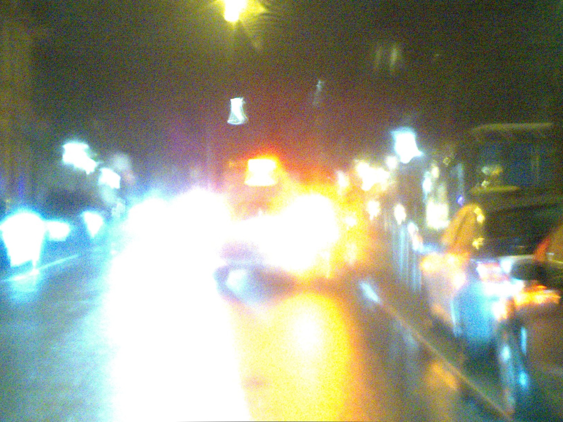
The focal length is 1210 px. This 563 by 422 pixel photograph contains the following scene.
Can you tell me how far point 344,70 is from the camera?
197 ft

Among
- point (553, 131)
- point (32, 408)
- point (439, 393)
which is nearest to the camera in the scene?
point (32, 408)

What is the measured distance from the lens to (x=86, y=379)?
9634mm

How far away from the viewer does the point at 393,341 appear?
12.3 meters

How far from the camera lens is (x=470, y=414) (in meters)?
8.45

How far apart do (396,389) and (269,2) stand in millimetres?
55957

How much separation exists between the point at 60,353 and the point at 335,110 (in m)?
53.2

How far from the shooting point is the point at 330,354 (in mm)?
11349

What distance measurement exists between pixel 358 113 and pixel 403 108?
1080 cm

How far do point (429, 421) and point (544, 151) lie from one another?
2742 cm

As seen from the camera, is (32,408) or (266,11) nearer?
(32,408)

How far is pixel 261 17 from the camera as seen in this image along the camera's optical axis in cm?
6352

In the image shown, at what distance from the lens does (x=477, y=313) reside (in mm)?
9735

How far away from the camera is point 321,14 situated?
6234cm

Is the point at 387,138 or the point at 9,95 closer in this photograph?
the point at 9,95

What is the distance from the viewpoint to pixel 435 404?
28.7 feet

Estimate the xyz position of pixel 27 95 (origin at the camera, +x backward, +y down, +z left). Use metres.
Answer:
(-46.32, -4.41, 9.76)

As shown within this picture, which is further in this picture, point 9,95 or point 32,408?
point 9,95

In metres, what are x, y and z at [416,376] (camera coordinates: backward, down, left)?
(-10.04, 1.37, -1.12)

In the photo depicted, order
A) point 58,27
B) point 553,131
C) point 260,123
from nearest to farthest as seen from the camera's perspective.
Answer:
1. point 553,131
2. point 58,27
3. point 260,123

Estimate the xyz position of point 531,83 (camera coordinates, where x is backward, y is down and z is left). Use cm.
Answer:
(-2972, -312, -616)

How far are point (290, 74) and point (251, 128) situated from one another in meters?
3.35

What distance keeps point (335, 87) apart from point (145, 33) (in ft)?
33.8
